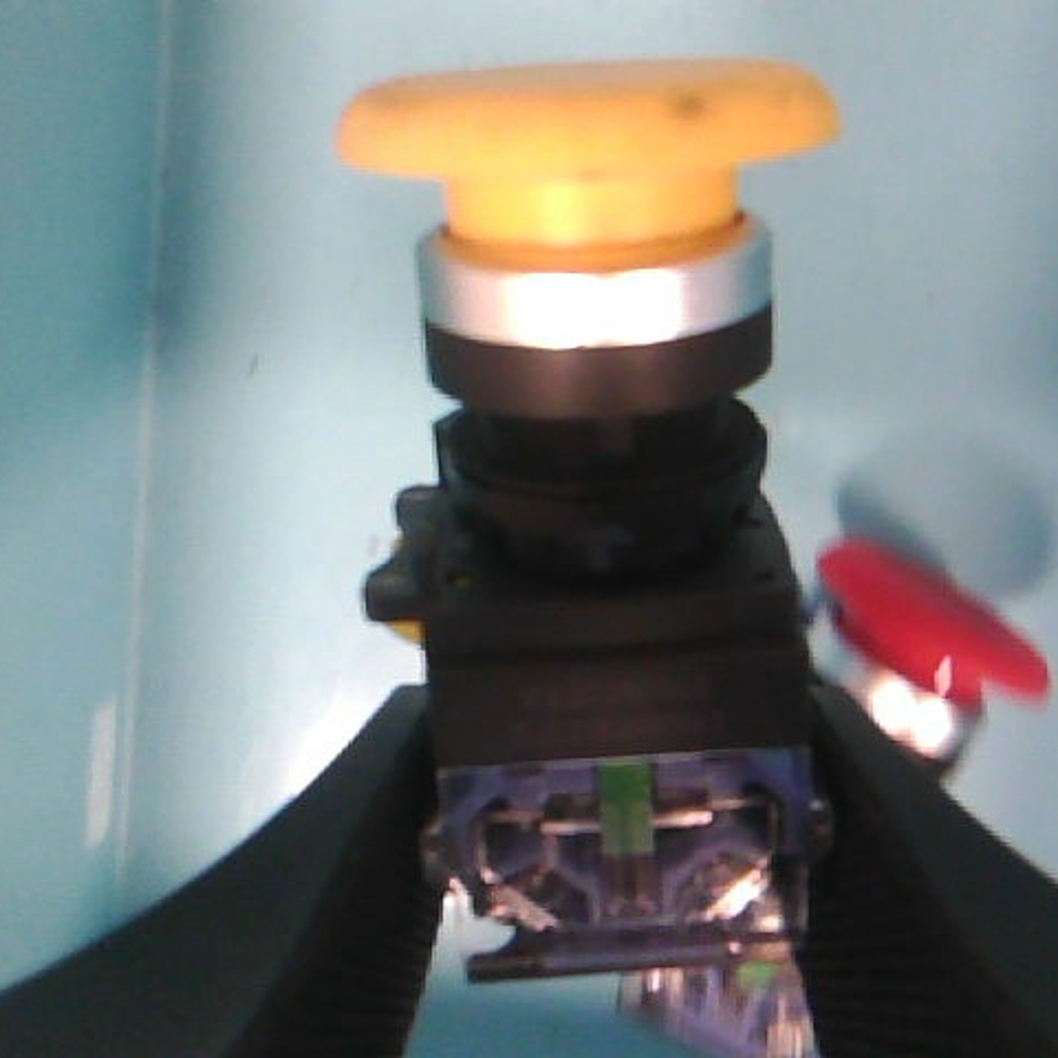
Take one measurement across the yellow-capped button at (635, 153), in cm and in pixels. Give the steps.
Physical size ≈ 3.5 cm
Edges: (358, 165), (812, 146)
Apparent size = sqrt((812 - 358)^2 + (165 - 146)^2) = 454 px
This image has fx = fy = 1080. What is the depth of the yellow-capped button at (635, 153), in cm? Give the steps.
Distance from the camera = focal length * physical size / apparent size = 1080 * 3.5 / 454 = 8.3 cm
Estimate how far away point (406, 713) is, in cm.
10.4
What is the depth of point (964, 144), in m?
0.18
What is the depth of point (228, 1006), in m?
0.06
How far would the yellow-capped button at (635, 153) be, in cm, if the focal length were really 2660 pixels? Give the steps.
Distance from the camera = focal length * physical size / apparent size = 2660 * 3.5 / 454 = 20.5 cm
